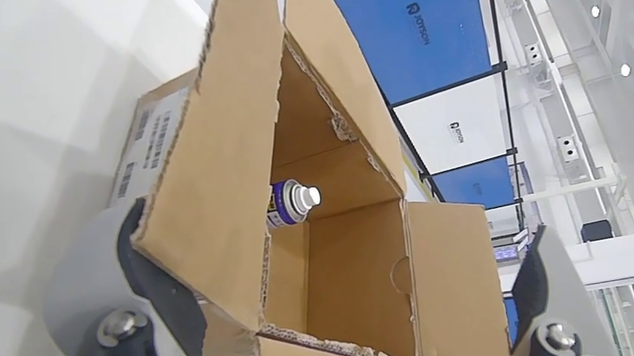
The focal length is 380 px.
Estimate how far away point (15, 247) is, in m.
0.236
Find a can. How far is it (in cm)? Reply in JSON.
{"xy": [292, 201], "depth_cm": 38.1}
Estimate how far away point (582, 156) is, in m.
6.772
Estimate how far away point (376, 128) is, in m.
0.474
